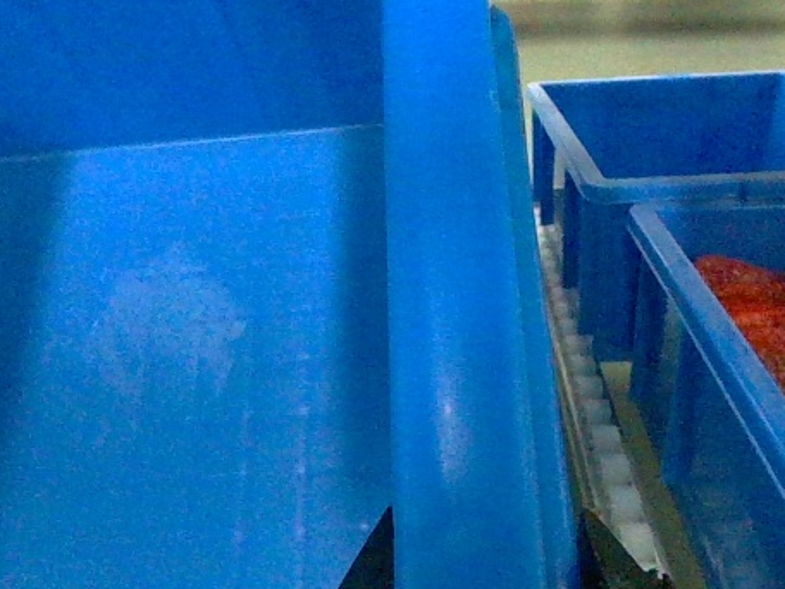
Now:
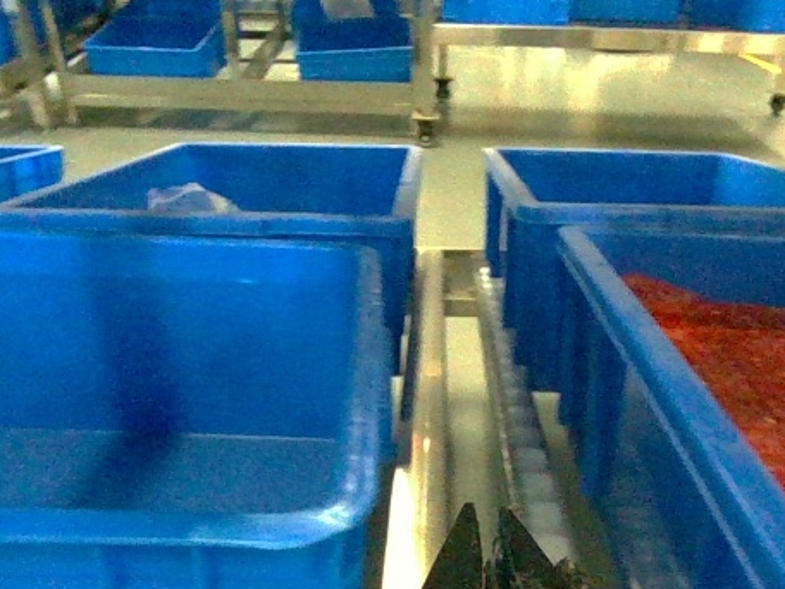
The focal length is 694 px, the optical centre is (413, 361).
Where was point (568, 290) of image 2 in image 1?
[640, 273]
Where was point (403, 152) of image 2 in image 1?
hidden
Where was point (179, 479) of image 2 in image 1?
hidden
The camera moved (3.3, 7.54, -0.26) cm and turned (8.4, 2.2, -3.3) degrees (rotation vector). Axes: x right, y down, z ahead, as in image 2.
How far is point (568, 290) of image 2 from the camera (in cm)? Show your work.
Same point in image 1: (640, 273)
Lens distortion: small
Without the rotation = (640, 273) rotated by (-8.4, -2.2, 3.3) degrees = (611, 388)
Parallax in y = 388 - 290 = 98 px
Pixels from centre = 388 - 361 = 27 px
Depth = (focal length * move down - pixels from centre * move ahead) / parallax = (694 * 7.54 - 27 * (-0.26)) / 98 = (5232.76 - (-7.02)) / 98 = 5239.78 / 98 = 53.5 cm
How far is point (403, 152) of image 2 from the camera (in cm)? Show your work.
Same point in image 1: hidden, so can't triangulate
Estimated depth ~ 98.5 cm
